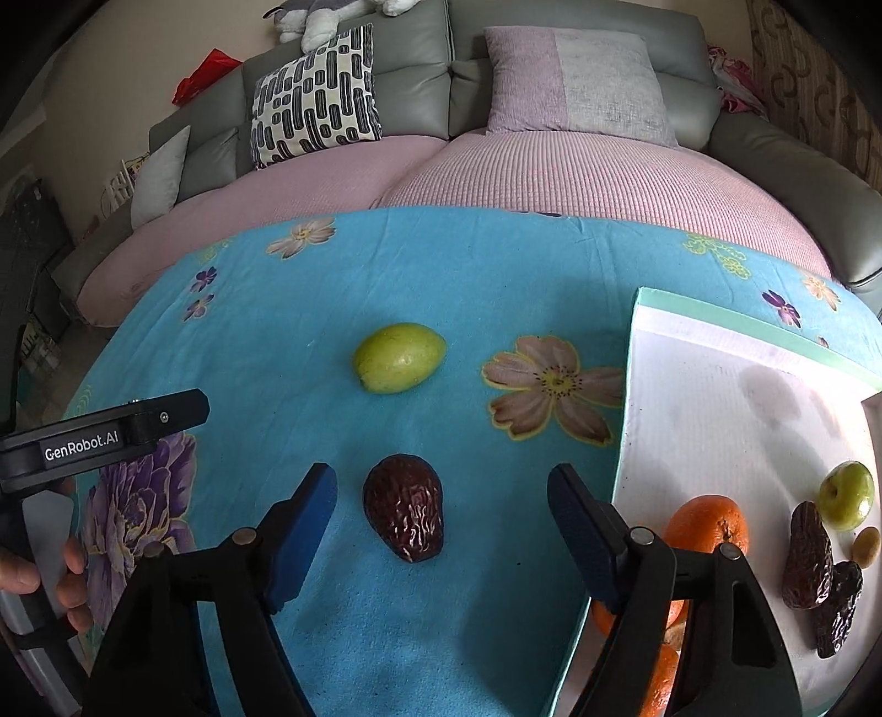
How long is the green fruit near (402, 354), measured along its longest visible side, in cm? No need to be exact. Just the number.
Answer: 5
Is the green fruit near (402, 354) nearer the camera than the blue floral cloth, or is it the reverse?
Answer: green fruit
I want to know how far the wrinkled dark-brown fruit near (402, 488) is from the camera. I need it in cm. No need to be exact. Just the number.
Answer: 12
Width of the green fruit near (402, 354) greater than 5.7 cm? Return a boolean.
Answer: false
